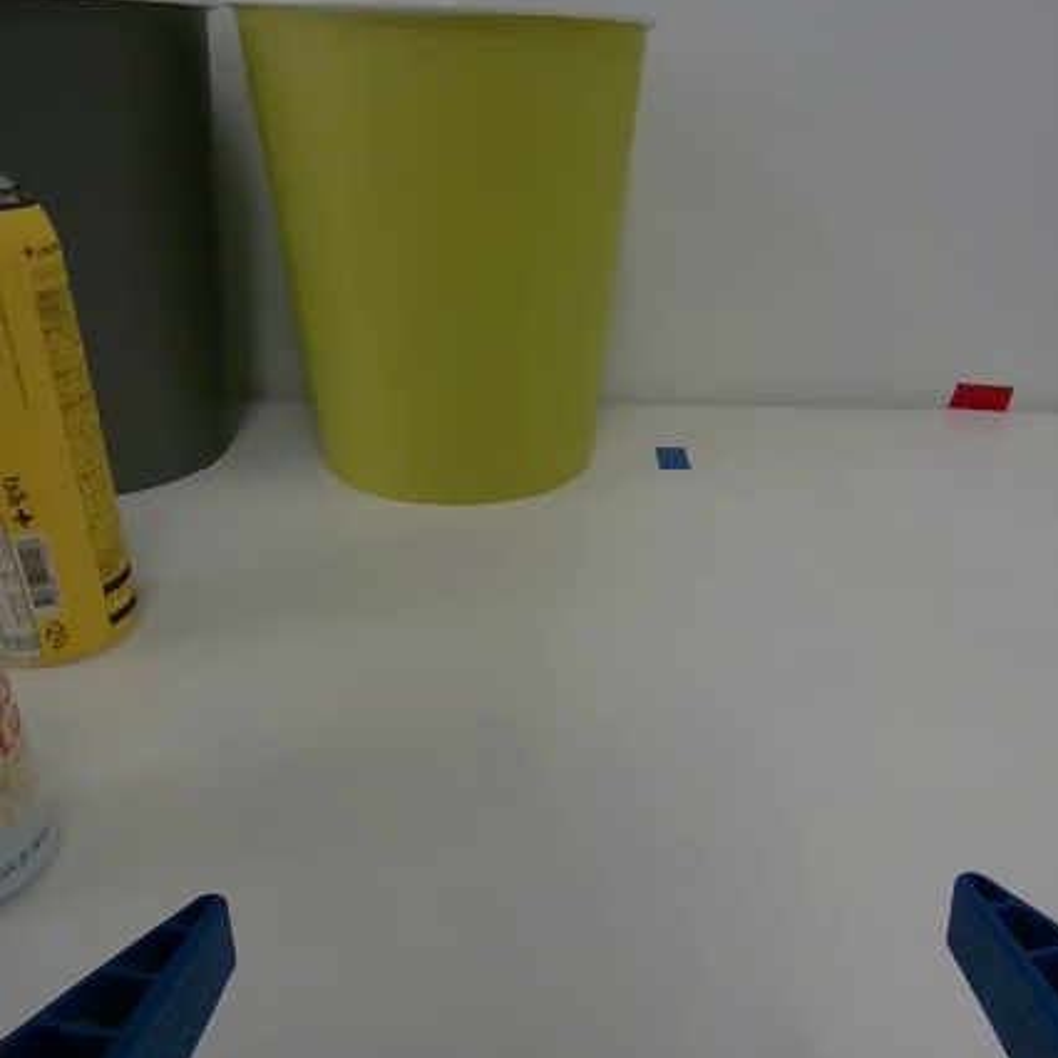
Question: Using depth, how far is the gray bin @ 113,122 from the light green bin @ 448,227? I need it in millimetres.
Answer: I'd say 156mm.

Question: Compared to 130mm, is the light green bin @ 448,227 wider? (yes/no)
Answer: Yes.

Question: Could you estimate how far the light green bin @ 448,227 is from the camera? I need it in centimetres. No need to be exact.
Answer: Around 44cm.

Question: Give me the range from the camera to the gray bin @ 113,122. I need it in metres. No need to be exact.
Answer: Somewhere near 0.43m.

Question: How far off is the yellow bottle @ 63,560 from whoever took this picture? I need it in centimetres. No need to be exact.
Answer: The depth is 36cm.

